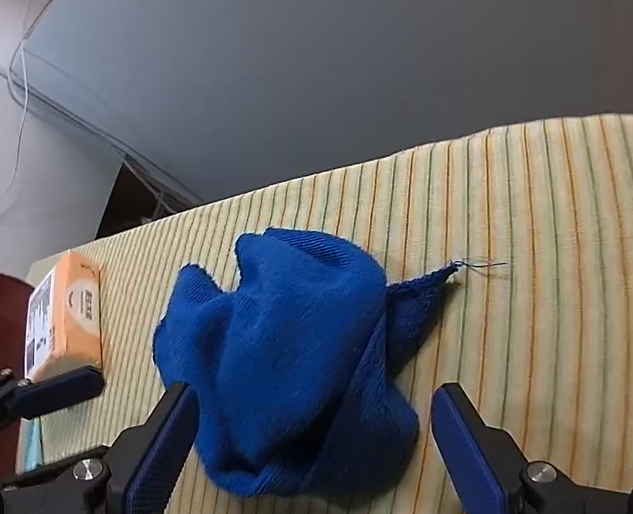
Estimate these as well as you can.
> What distance is pixel (191, 19) from the camera at? Tell me briefly.
Looks like 467 mm.
> what is distance of pixel (515, 457) to the camera
Tell me briefly.
Estimated at 75 mm.
> Looking at this photo, what's the depth of pixel (225, 81)? Tell me briefly.
Roughly 576 mm.
> whats closer to the camera pixel (626, 207) or pixel (101, 489)
Tell me briefly.
Pixel (101, 489).
> If I'm looking through this camera, how far away is pixel (196, 334)? Tell me briefly.
153 mm.
> Range to pixel (126, 367)? Tell me briefly.
Maybe 264 mm.
